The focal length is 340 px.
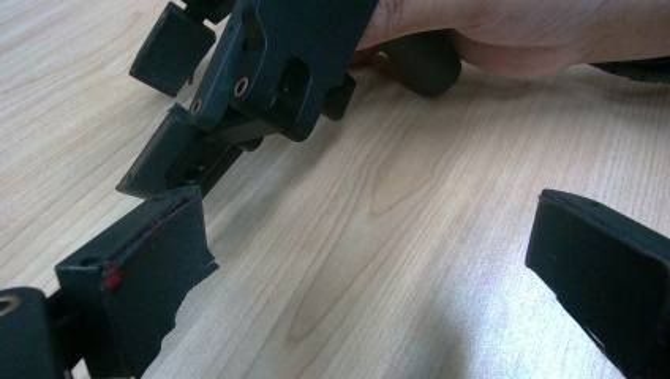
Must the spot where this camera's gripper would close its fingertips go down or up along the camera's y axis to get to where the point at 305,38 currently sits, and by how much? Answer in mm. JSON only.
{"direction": "up", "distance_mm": 47}

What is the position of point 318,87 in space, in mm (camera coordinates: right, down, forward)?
(-5, -27, 92)

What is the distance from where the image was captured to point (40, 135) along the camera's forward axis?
181 mm

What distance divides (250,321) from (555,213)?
10.3 cm

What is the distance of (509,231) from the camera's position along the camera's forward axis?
13.9cm

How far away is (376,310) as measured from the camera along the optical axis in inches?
4.90

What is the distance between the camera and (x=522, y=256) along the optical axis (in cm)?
13.3

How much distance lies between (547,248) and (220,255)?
114 millimetres

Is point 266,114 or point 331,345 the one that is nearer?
point 266,114

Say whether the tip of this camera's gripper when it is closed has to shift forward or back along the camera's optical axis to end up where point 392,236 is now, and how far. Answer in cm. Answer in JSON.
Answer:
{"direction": "forward", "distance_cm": 2.7}

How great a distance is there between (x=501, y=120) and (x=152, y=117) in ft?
0.60

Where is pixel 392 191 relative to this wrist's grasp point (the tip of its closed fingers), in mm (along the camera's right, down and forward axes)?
(16, -7, 39)

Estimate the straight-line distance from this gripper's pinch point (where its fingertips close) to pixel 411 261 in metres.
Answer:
0.04

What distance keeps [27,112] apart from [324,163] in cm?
17.3

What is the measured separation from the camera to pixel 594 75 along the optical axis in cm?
18.8

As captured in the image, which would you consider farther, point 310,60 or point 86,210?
point 86,210

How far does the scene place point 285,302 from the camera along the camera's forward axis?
12.8 centimetres

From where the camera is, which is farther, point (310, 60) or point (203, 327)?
point (203, 327)

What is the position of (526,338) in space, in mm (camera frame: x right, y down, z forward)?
(66, 51, 117)

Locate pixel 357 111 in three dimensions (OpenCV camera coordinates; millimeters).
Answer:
(12, -41, 180)

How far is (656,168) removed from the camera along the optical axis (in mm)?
153

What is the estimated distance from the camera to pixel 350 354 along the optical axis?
0.12 m

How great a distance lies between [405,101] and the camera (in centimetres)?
18.3

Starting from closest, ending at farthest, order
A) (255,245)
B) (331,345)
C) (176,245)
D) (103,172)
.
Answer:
(176,245) < (331,345) < (255,245) < (103,172)

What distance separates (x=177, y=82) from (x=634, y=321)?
0.644ft

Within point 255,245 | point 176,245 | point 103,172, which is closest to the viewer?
point 176,245

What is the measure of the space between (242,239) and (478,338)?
9.6 centimetres
